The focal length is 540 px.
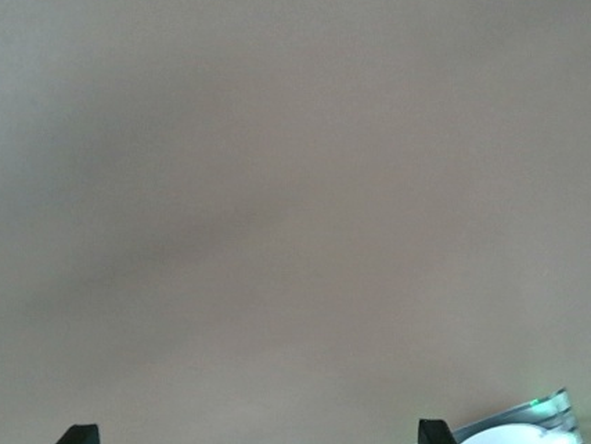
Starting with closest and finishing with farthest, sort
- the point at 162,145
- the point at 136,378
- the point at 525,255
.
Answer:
the point at 162,145 < the point at 525,255 < the point at 136,378

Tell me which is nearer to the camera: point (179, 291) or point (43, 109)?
point (43, 109)

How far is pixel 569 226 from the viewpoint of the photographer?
1.722 ft

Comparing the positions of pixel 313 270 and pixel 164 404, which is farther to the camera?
pixel 164 404

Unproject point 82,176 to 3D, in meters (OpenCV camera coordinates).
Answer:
(-0.186, -0.040, 0.467)

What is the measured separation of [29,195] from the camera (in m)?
0.472

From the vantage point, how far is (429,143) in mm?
473

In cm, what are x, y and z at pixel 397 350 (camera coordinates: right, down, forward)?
(11.3, 14.2, 58.8)

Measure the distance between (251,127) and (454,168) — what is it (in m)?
0.187

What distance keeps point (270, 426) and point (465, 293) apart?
278mm

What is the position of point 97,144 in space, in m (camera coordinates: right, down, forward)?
(-0.167, -0.065, 0.454)

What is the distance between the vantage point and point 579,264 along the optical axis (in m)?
0.549

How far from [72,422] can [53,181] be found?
0.303 metres

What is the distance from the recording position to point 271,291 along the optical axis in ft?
1.765

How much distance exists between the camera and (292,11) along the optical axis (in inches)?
16.27

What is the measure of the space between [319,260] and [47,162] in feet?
0.852

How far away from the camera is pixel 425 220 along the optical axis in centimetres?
51.0

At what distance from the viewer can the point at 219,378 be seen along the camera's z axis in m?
0.591

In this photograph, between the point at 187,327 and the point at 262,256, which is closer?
the point at 262,256

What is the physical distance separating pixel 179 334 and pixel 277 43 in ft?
1.013

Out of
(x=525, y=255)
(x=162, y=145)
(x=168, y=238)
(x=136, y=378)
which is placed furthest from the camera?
(x=136, y=378)

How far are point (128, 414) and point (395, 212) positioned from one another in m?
0.379

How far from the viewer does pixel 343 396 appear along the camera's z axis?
0.618 metres
